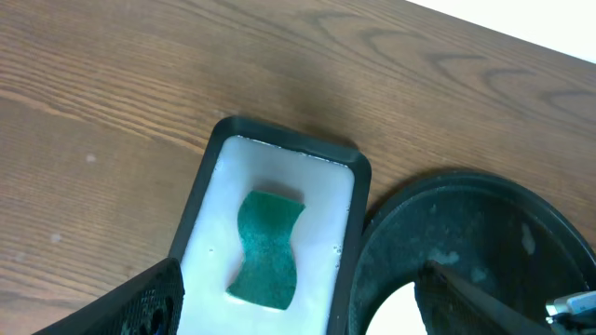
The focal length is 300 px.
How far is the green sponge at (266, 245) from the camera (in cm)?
30.8
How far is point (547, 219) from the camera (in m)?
0.40
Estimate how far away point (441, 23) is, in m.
0.49
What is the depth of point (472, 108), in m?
0.45
